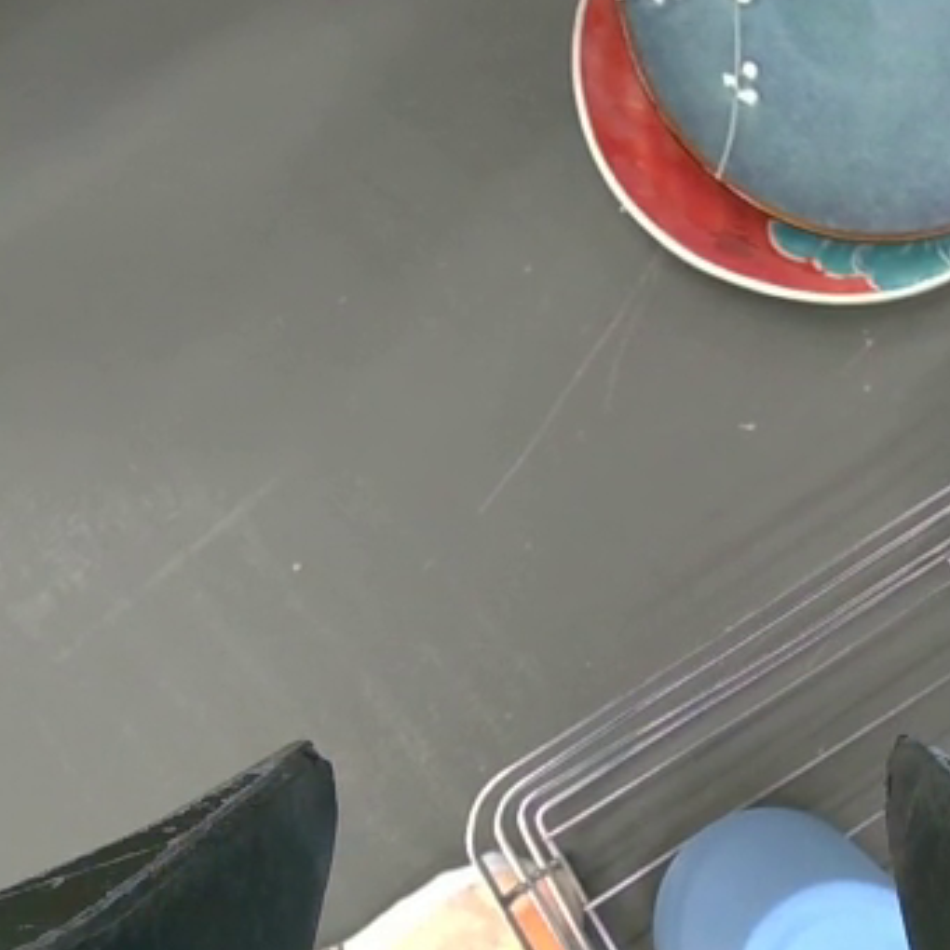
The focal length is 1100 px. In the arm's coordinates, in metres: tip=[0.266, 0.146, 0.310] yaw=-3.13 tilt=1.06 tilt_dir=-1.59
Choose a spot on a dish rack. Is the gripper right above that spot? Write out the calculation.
Dish rack: pixel (926, 638)
Where the gripper would land: (580, 808)
Error right in the image ~ 0.142 m
Error up in the image ~ 0.070 m
Image right, in the arm's axes = (cos(yaw), sin(yaw)) = (cos(-3.13), sin(-3.13)) = (-1.000, -0.012)
Image up, in the arm's axes = (-sin(yaw), cos(yaw)) = (0.012, -1.000)
Move = error right * image right + error up * image up = 0.142 * (-1.000, -0.012) + 0.070 * (0.012, -1.000) = (-0.141, -0.072) m
Goal = tip + move = (0.266, 0.146) + (-0.141, -0.072) = (0.125, 0.074) m
Length of the move = sqrt((-0.141)**2 + (-0.072)**2) = 0.158 m
Lined up (within 0.02 m)? 0.158 >= 0.02, so no
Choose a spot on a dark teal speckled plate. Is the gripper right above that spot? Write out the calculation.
Dark teal speckled plate: pixel (895, 99)
Where the gripper would land: (580, 808)
Error right in the image ~ 0.126 m
Error up in the image ~ 0.290 m
Image right, in the arm's axes = (cos(yaw), sin(yaw)) = (cos(-3.13), sin(-3.13)) = (-1.000, -0.012)
Image up, in the arm's axes = (-sin(yaw), cos(yaw)) = (0.012, -1.000)
Move = error right * image right + error up * image up = 0.126 * (-1.000, -0.012) + 0.290 * (0.012, -1.000) = (-0.123, -0.292) m
Goal = tip + move = (0.266, 0.146) + (-0.123, -0.292) = (0.143, -0.146) m
Length of the move = sqrt((-0.123)**2 + (-0.292)**2) = 0.317 m
Lined up (within 0.02 m)? 0.317 >= 0.02, so no
